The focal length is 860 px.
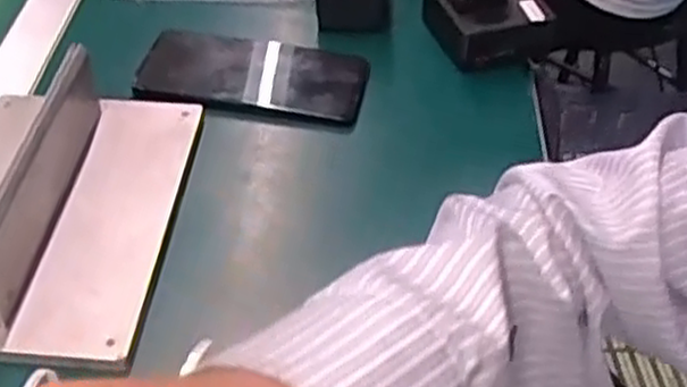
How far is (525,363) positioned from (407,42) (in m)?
0.349

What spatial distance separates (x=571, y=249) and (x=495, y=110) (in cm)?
26.6

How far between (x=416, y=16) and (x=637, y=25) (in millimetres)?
546

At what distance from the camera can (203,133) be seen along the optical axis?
1.761ft

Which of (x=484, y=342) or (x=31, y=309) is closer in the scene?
(x=484, y=342)

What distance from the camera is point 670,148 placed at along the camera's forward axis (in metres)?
0.348

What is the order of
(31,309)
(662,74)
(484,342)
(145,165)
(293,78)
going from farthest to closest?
(662,74), (293,78), (145,165), (31,309), (484,342)

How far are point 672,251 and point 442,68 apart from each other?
30.7cm

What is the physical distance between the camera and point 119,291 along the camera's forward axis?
17.44 inches

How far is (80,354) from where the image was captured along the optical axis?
421mm

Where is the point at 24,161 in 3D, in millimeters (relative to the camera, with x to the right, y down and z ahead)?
(-170, -17, 450)

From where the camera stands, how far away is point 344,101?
562 mm

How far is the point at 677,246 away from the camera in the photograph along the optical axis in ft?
1.046

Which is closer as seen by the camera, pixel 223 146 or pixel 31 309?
pixel 31 309

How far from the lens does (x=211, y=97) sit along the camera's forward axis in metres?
0.552

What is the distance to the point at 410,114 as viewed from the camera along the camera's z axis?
580 millimetres

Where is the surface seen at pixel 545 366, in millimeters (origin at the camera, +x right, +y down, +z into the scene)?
(72, 62, 313)

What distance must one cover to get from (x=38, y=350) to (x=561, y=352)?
257 millimetres

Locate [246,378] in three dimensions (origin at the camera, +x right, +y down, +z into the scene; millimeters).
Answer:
(-24, 45, 211)

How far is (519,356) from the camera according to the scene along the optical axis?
307 millimetres

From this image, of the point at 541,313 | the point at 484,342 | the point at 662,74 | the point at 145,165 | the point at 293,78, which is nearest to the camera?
the point at 484,342

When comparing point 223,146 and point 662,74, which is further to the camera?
point 662,74

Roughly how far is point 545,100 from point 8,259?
1.170 feet
